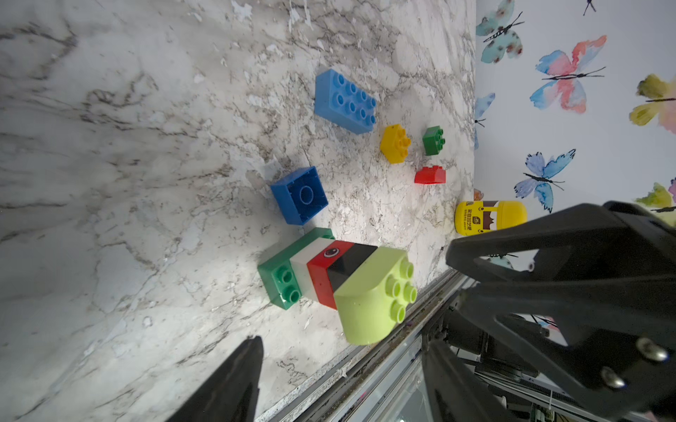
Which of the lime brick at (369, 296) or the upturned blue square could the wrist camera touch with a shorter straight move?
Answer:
The lime brick.
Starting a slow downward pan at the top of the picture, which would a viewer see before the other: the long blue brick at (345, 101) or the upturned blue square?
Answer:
The long blue brick.
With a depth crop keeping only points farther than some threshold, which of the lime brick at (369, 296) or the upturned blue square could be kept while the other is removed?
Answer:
The upturned blue square.
